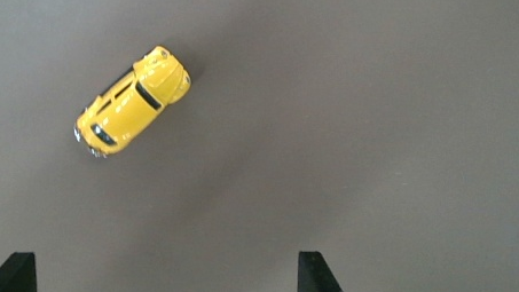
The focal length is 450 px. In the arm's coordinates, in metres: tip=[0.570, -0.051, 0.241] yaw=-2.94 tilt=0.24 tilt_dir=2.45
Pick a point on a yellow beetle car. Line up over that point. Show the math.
Yellow beetle car: pixel (158, 80)
Going straight down, the gripper lands at: (142, 97)
Error right in the picture ≈ 0.014 m
Error up in the picture ≈ 0.012 m
Picture right, in the arm's axes = (cos(yaw), sin(yaw)) = (cos(-2.94), sin(-2.94)) = (-0.980, -0.200)
Picture up, in the arm's axes = (-sin(yaw), cos(yaw)) = (0.200, -0.980)
Move = error right × picture right + error up × picture up = 0.014 × (-0.980, -0.200) + 0.012 × (0.200, -0.980) = (-0.011, -0.015) m
New position = tip + move = (0.570, -0.051) + (-0.011, -0.015) = (0.559, -0.066) m
Distance to move = √((-0.011)² + (-0.015)²) = 0.019 m
Already lined up (within 0.02 m)? 0.019 < 0.02, so yes
